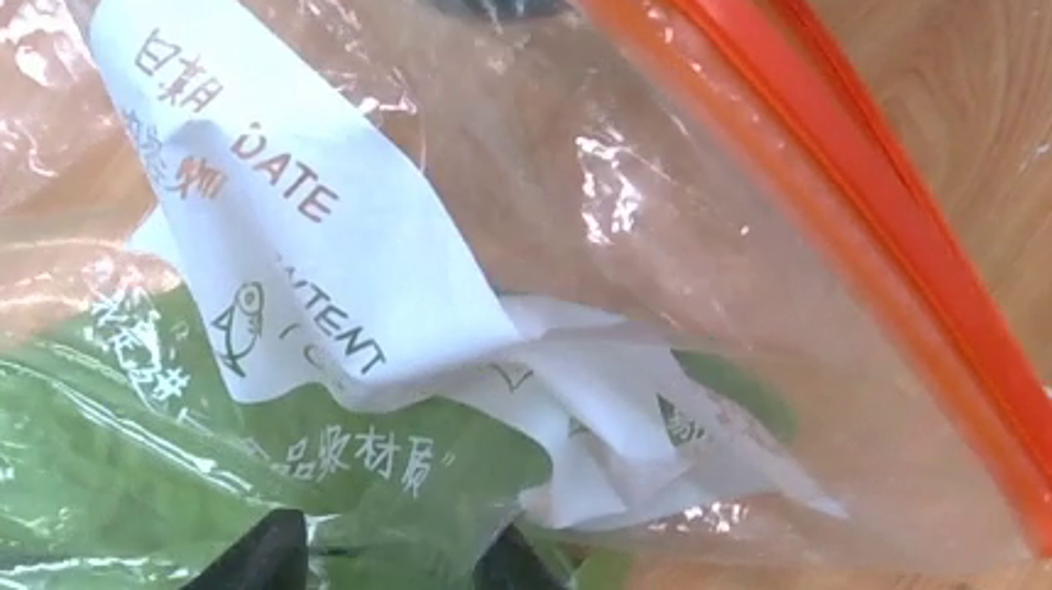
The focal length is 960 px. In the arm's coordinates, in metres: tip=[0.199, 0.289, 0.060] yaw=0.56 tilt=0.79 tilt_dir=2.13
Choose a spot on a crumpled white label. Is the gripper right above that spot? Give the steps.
Crumpled white label: at (351, 309)
Going straight down, the gripper lands at: (388, 533)
Offset right in the image ≈ -0.002 m
Offset up in the image ≈ 0.034 m
Image right, in the arm's axes = (cos(yaw), sin(yaw)) = (cos(0.56), sin(0.56)) = (0.847, 0.531)
Image up, in the arm's axes = (-sin(yaw), cos(yaw)) = (-0.531, 0.847)
Move = offset right × image right + offset up × image up = -0.002 × (0.847, 0.531) + 0.034 × (-0.531, 0.847) = (-0.020, 0.028) m
New position = tip + move = (0.199, 0.289) + (-0.020, 0.028) = (0.179, 0.317) m
Length of the move = √((-0.020)² + 0.028²) = 0.034 m
Lined up (within 0.02 m)? 0.034 ≥ 0.02, so no
